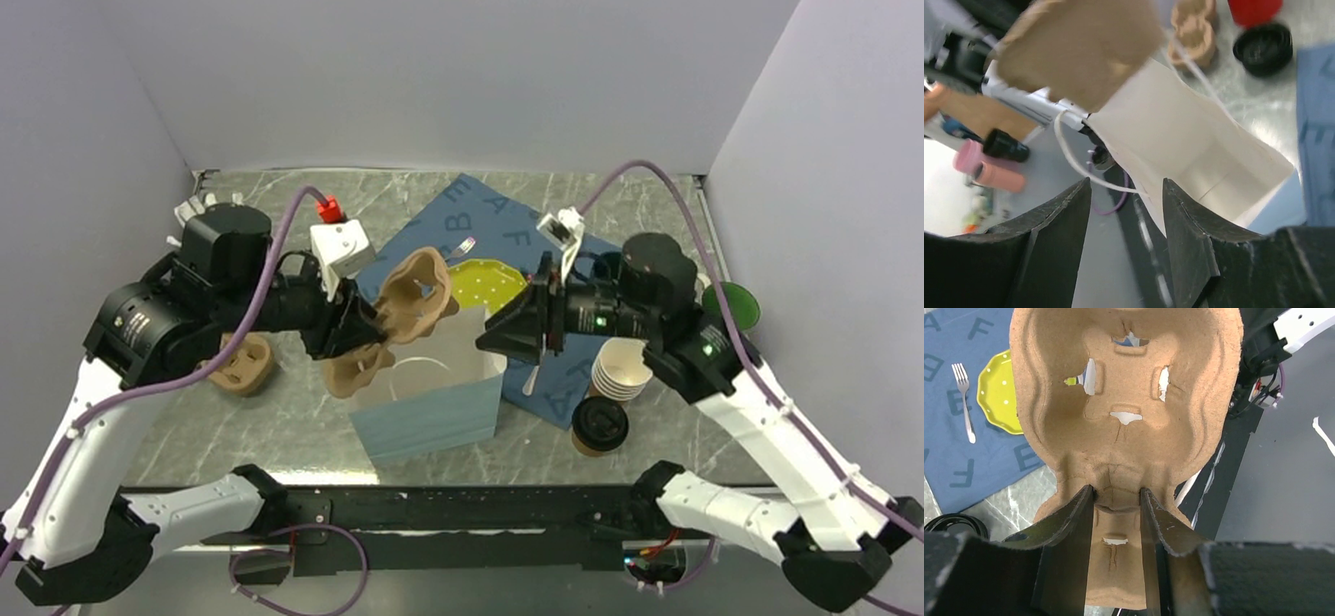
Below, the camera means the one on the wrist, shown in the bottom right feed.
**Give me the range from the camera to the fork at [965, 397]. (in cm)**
50.4 centimeters.

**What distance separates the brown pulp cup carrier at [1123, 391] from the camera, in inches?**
6.1 inches.

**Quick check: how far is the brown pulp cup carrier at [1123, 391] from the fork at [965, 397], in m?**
0.488 meters.

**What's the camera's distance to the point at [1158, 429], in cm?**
15.3 centimeters.

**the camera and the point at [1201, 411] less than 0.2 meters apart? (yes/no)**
Yes.

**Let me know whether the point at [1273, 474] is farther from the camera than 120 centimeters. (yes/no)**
No.

